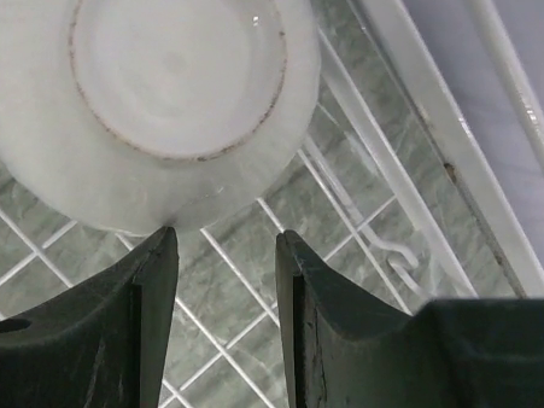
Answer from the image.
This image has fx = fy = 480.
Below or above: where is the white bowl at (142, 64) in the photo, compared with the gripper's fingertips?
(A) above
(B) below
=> (A) above
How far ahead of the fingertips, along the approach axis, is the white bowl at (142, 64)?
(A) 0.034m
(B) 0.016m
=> (A) 0.034m
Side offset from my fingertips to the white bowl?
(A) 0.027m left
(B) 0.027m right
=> (A) 0.027m left
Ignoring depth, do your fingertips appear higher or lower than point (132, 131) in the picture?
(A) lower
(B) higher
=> (A) lower
